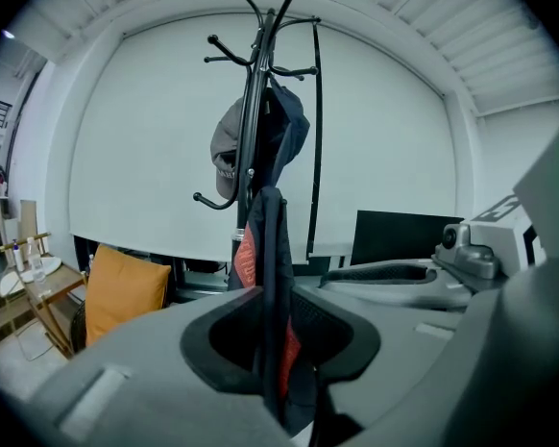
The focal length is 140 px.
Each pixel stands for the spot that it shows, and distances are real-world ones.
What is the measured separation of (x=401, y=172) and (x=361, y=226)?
0.645m

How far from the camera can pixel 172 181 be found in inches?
22.83

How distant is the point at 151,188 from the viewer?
0.567m

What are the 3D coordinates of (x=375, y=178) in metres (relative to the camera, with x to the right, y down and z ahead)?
(0.552, -0.256, 0.727)

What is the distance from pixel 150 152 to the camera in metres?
0.541

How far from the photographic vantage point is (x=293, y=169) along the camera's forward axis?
0.662 metres

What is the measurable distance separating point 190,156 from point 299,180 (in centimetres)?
53.3

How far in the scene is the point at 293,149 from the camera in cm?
26.3

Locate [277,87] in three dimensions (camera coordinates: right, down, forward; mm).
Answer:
(-4, -288, 238)

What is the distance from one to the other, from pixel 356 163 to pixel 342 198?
216 millimetres

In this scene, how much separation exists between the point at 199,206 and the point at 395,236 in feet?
2.626

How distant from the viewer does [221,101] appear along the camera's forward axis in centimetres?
55.6

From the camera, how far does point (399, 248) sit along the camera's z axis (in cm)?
41.2

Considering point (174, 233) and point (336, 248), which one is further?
point (336, 248)

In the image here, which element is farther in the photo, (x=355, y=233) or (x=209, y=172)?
(x=209, y=172)

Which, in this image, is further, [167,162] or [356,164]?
[356,164]

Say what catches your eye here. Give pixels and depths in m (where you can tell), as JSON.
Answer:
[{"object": "garment", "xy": [270, 282]}, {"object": "rack", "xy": [259, 99], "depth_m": 0.238}]

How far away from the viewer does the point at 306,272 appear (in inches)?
51.88
